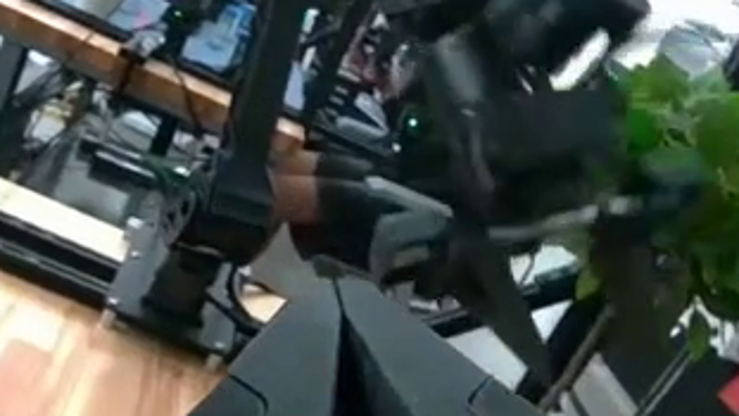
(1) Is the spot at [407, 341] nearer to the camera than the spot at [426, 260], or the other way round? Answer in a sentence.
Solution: Out of the spot at [426, 260] and the spot at [407, 341], closest to the camera is the spot at [407, 341].
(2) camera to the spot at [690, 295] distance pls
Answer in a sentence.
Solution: The spot at [690, 295] has a depth from the camera of 22.0 inches.
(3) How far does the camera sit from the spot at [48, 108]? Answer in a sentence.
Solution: Along the camera's viewing axis, the spot at [48, 108] is 95.7 inches out.
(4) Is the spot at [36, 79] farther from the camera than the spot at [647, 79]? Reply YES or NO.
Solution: YES
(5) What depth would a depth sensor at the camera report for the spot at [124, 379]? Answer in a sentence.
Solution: Judging by eye, the spot at [124, 379] is 25.2 inches from the camera.
